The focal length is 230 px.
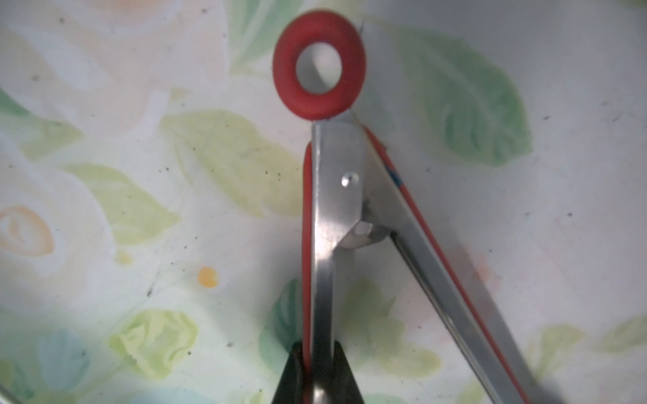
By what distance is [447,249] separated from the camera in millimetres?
84

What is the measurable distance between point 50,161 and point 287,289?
89mm

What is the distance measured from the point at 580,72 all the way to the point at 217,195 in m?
0.120

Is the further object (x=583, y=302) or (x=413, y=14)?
(x=583, y=302)

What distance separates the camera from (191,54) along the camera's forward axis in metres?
0.067

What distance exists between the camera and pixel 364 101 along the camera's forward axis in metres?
0.071

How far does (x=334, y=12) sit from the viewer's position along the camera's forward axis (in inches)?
2.52

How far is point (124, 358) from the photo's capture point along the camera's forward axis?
9.5cm

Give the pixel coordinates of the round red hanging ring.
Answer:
(284, 75)

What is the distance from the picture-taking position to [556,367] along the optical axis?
98 mm

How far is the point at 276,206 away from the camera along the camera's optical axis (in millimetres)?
79

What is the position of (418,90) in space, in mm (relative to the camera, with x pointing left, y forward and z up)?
(-32, 70, 37)

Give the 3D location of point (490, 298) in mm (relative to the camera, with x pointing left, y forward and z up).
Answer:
(-69, 89, -30)

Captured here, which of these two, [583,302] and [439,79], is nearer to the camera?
[439,79]

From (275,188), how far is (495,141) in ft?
0.245

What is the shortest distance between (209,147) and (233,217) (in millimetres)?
23

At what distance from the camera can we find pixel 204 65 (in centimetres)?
6.8
